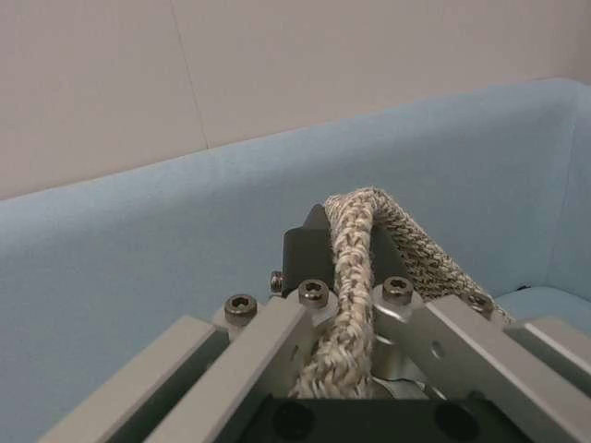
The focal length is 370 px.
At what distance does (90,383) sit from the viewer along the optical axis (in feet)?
1.472

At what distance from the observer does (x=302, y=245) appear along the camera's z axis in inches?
6.24

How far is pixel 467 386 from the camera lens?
0.096 meters

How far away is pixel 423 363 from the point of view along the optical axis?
115mm

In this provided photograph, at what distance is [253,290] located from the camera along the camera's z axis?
1.557ft

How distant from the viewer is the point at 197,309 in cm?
45.6

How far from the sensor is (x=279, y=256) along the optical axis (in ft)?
1.534

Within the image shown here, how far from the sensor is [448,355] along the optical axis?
10.2 cm

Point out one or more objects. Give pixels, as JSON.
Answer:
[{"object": "knit cord", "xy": [353, 278]}]
